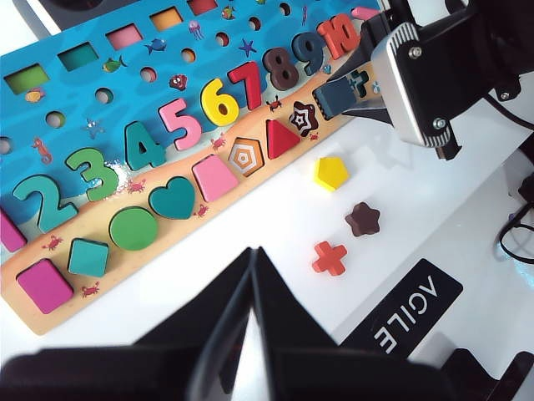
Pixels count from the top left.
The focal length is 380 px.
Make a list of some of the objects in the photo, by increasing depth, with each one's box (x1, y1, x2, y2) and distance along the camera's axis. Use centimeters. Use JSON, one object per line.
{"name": "colorful number block", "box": [0, 209, 27, 252], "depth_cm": 26.1}
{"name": "magenta square block", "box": [17, 259, 73, 314], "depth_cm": 26.9}
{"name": "colorful number block", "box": [13, 175, 78, 233], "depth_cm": 27.3}
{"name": "teal square block", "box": [68, 238, 108, 277], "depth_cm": 28.2}
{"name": "green circle block", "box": [109, 206, 158, 251], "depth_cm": 29.8}
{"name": "wooden puzzle board", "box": [1, 2, 358, 334], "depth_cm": 29.8}
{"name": "colorful number block", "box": [124, 121, 165, 170], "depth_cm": 30.3}
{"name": "colorful number block", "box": [159, 99, 202, 150], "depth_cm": 31.0}
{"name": "teal heart block", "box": [149, 176, 195, 220], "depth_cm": 31.2}
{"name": "pink trapezoid block", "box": [192, 155, 239, 201], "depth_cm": 32.5}
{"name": "red cross block", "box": [312, 241, 347, 276], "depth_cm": 34.9}
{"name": "red triangle block", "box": [266, 119, 300, 160], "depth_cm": 35.7}
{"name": "brown star block", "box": [345, 202, 380, 236], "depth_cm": 37.2}
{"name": "yellow pentagon block", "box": [314, 157, 350, 191], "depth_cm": 37.5}
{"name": "brown star block", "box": [290, 101, 319, 137], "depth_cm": 38.0}

